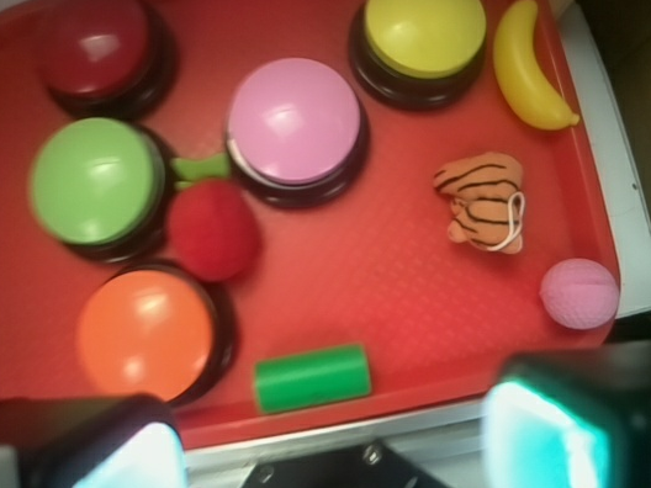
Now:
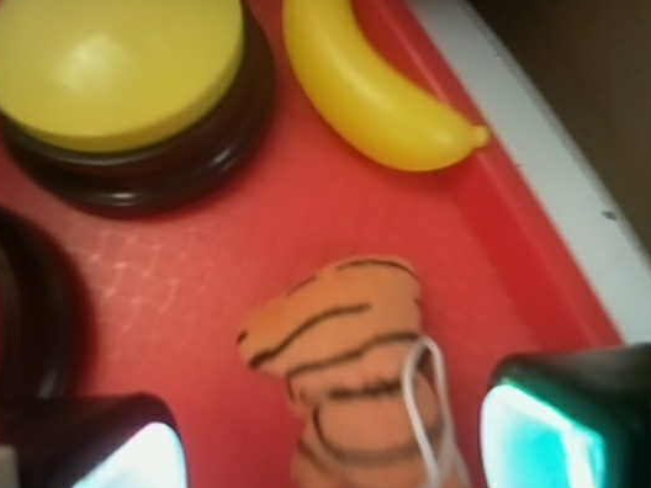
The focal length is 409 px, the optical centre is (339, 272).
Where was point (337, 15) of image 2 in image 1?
[524, 38]
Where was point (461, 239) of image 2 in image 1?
[548, 171]
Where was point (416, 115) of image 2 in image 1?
[547, 99]
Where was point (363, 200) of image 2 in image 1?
[504, 135]
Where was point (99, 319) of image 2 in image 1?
[367, 150]
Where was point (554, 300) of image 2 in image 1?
[585, 210]
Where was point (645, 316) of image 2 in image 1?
[636, 246]
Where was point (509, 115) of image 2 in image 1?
[598, 116]
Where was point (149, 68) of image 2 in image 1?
[436, 43]
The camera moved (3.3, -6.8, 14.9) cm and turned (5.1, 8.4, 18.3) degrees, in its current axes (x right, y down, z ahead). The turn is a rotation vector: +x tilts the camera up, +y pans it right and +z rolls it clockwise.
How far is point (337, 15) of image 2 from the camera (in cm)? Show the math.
Match in image 1: (524, 38)
Lens distortion: too large to triangulate
Depth: about 13.6 cm
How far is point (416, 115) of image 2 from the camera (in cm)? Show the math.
Match in image 1: (547, 99)
Lens distortion: too large to triangulate
Depth: about 13.0 cm
